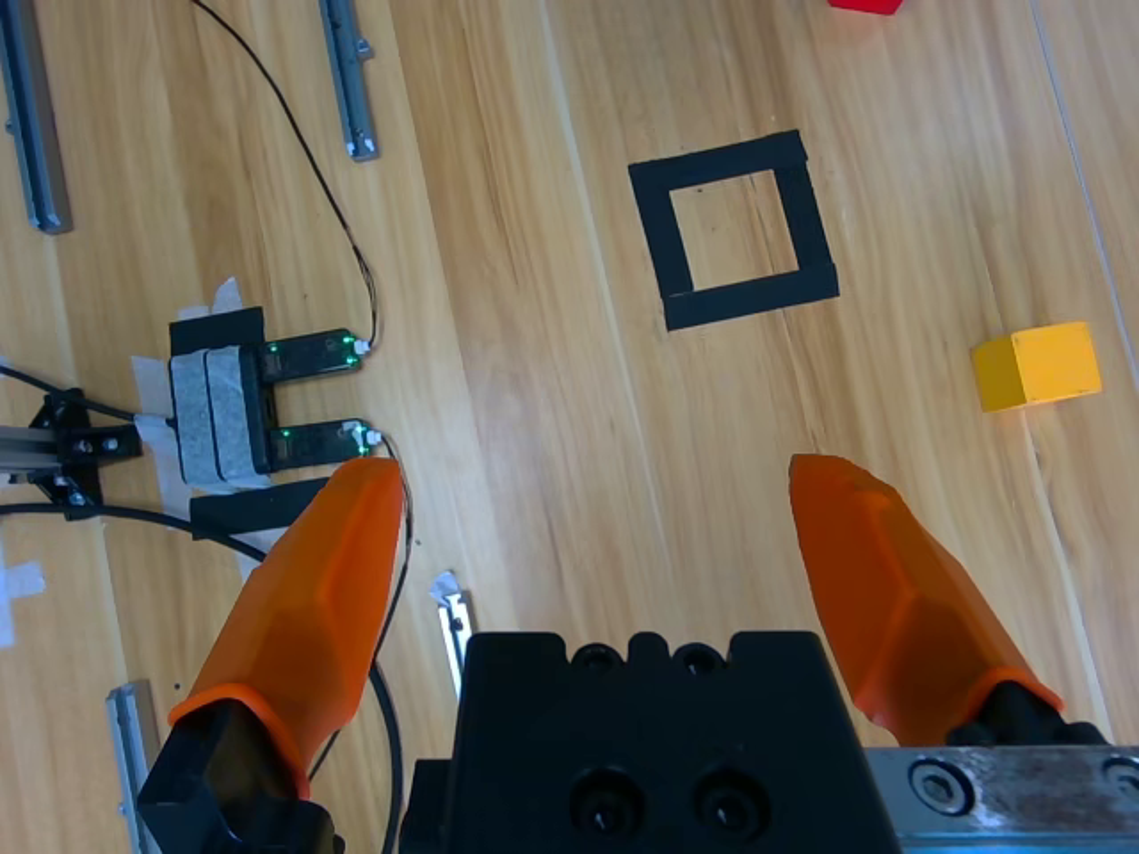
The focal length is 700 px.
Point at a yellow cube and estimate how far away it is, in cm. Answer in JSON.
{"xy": [1034, 365], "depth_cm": 35.6}
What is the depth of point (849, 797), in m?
0.064
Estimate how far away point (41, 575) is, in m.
0.399
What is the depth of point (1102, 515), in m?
0.389
